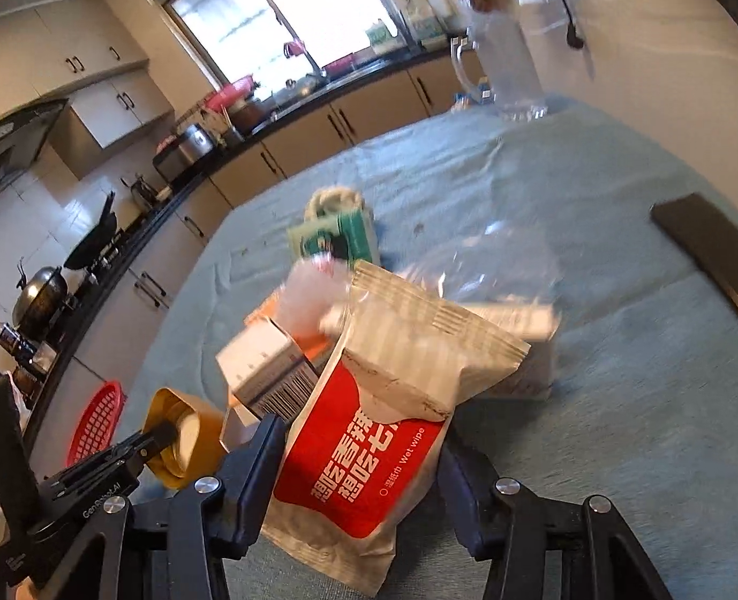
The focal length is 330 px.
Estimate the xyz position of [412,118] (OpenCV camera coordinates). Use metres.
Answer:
(0.198, -0.806, 1.287)

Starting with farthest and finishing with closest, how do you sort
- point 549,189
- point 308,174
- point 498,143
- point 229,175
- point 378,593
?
point 229,175 → point 308,174 → point 498,143 → point 549,189 → point 378,593

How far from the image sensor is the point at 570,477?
0.110 metres

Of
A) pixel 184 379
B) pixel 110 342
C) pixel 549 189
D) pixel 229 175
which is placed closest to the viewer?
pixel 549 189

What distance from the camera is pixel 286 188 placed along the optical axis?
1.887 feet

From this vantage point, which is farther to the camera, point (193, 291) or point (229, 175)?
point (229, 175)

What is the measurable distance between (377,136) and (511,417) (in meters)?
1.452

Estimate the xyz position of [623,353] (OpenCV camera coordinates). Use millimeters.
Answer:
(137, 24, 136)

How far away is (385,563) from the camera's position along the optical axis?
0.098 meters

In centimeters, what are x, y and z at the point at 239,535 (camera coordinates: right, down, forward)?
(-2.9, 5.3, 5.7)

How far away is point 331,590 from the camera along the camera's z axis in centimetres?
11.1

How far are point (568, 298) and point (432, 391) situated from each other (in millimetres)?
132

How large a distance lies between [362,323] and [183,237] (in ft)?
4.622

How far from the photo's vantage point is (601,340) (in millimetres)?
147

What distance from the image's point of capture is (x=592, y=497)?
0.061 metres

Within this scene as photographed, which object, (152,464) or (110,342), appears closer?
(152,464)

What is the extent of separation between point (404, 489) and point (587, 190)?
0.925 ft

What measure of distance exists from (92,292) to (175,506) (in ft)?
3.971

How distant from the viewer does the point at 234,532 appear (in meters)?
0.057

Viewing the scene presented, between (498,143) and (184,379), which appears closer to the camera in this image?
(184,379)

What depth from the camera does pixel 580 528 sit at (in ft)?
0.178

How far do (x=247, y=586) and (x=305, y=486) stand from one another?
105 millimetres

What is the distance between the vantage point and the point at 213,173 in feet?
4.829
